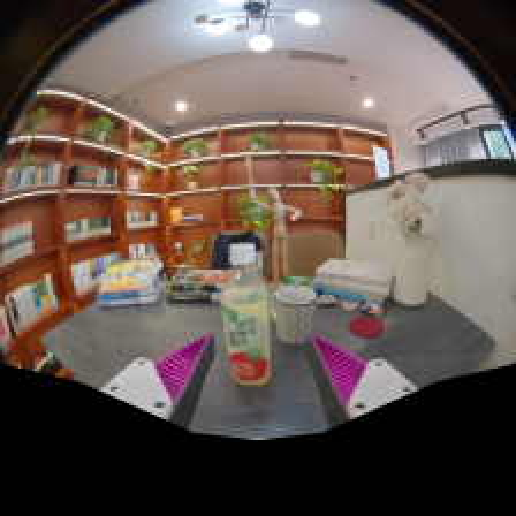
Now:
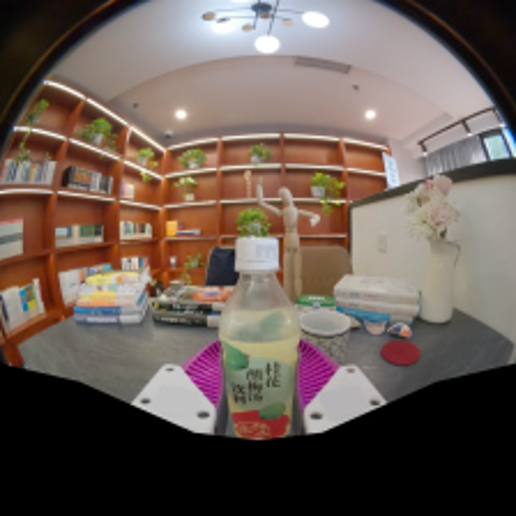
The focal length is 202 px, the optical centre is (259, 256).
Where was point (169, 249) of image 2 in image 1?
[174, 235]
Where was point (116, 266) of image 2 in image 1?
[124, 254]
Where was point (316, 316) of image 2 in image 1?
[290, 291]
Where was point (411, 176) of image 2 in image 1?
[409, 163]
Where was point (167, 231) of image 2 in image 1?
[171, 218]
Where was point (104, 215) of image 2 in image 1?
[111, 207]
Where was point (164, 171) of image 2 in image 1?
[167, 161]
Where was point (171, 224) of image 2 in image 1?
[176, 211]
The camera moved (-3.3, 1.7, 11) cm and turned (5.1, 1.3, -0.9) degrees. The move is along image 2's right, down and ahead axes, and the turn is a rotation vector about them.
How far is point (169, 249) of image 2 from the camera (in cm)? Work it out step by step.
Same point in image 1: (174, 235)
Lens distortion: too large to triangulate
Estimated depth ≈ 276.2 cm
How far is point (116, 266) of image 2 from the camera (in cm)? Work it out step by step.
Same point in image 1: (124, 254)
Lens distortion: too large to triangulate
Estimated depth ≈ 167.1 cm
